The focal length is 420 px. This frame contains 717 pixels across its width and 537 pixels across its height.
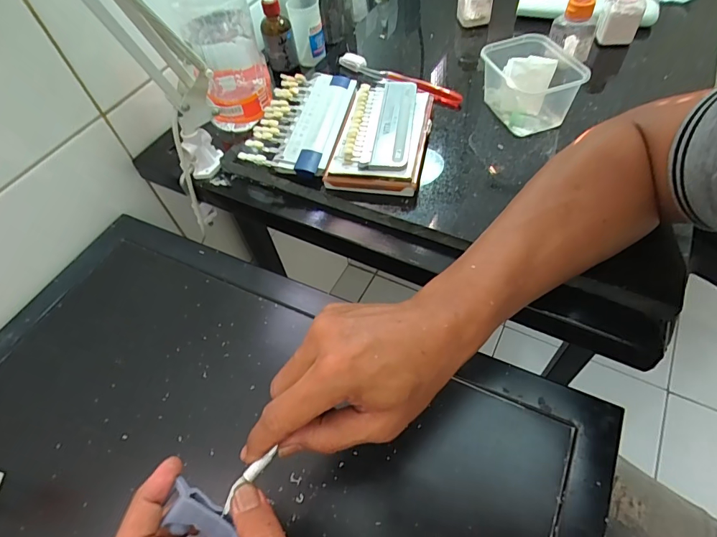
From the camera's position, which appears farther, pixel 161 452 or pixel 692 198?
pixel 161 452

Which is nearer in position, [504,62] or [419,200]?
[419,200]

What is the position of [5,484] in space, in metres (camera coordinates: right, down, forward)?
(-0.308, 0.188, 0.362)

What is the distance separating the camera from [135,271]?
0.484 m

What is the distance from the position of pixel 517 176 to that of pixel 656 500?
36.0 cm

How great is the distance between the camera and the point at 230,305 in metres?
0.447

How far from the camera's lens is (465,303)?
0.919ft

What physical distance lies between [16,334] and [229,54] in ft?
1.305

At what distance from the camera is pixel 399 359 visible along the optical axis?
0.249 meters

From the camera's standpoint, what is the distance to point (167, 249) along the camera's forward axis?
50.1cm

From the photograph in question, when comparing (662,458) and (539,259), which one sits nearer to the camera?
(539,259)

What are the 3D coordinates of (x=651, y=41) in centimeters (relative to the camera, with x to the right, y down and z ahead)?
(39.9, -30.9, 56.4)

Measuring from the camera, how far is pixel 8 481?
36.2cm

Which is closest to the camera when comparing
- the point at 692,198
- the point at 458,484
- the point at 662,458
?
the point at 692,198

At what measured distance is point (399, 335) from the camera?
258mm

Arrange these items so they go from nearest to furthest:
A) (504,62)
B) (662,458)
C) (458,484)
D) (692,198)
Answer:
(692,198) → (458,484) → (504,62) → (662,458)

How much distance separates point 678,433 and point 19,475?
1276mm

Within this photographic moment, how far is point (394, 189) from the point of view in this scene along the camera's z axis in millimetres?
415

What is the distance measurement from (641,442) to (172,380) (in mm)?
1100

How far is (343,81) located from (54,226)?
0.396 m

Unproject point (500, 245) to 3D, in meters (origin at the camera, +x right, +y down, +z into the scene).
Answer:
(0.102, -0.016, 0.299)

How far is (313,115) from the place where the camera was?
482mm

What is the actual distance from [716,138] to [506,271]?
155 mm
